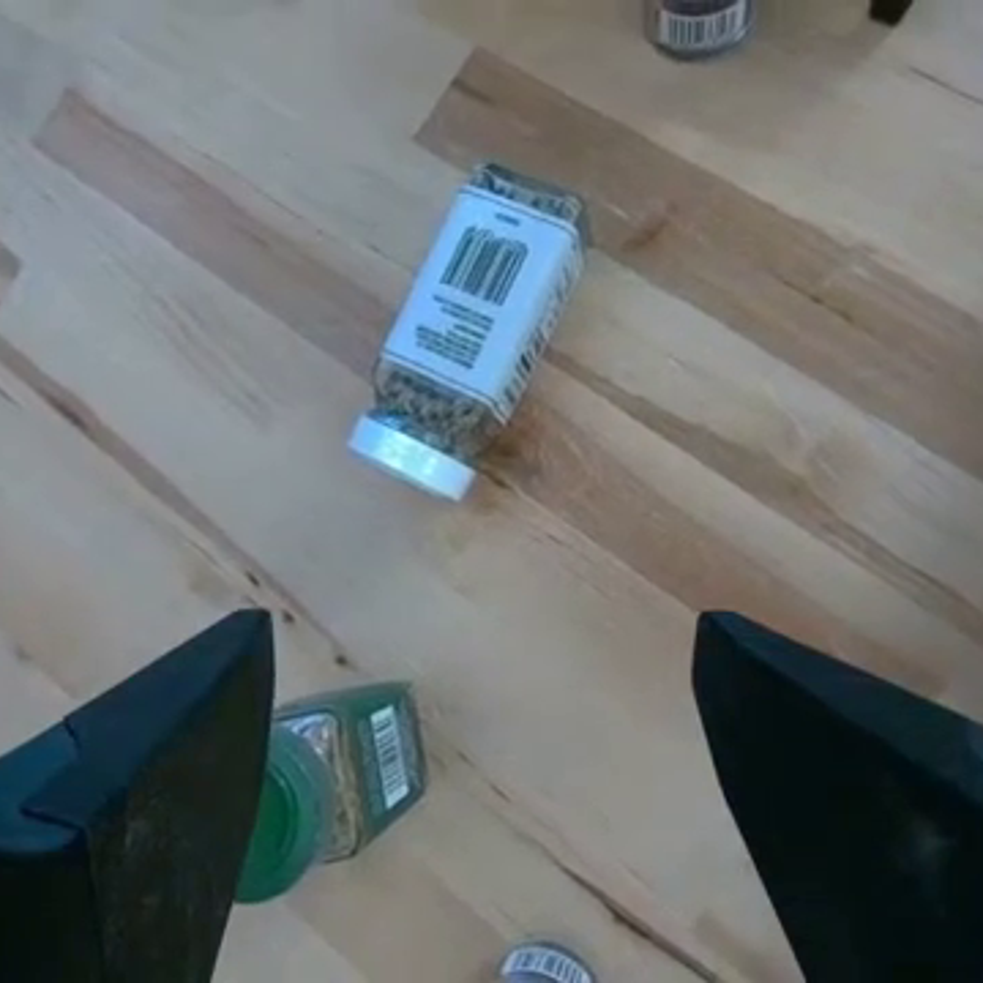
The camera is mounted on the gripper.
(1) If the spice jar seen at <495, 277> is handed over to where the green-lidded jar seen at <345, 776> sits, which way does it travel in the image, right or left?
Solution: left
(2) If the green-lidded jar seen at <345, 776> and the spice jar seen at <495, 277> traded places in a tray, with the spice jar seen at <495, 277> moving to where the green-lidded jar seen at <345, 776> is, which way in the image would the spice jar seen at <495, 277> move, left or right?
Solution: left
